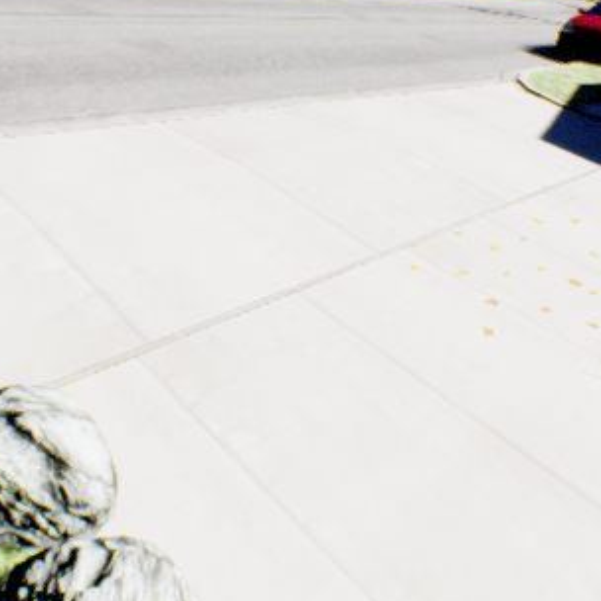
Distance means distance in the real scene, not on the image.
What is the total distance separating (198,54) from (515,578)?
9019 mm

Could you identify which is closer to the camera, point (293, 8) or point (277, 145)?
point (277, 145)

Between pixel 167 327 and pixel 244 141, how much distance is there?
329 centimetres

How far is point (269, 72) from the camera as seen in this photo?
375 inches

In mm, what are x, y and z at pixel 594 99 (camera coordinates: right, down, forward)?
(5435, -3720, 11108)

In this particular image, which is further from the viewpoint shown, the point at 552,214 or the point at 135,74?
the point at 135,74

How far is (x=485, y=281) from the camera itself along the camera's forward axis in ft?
16.4

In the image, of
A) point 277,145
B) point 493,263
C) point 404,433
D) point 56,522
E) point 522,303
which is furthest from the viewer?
point 277,145

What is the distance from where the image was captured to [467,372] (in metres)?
4.02

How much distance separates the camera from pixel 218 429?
10.9ft

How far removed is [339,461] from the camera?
3286mm

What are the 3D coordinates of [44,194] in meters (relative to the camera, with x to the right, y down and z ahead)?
(-2.03, -0.86, 5.00)

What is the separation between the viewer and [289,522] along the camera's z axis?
2961 mm

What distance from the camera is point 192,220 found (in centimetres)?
503

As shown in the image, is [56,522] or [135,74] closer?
[56,522]

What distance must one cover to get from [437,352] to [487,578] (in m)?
1.51

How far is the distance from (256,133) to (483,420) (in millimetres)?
4392

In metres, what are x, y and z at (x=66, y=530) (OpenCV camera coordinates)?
(-0.91, 0.87, 2.67)

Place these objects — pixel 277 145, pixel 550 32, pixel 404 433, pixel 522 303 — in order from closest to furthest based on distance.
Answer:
pixel 404 433 < pixel 522 303 < pixel 277 145 < pixel 550 32

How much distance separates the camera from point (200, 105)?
758 cm

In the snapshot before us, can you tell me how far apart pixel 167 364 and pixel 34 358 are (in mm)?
700

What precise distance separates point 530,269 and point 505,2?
26.4 metres

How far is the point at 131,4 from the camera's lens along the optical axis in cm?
1266
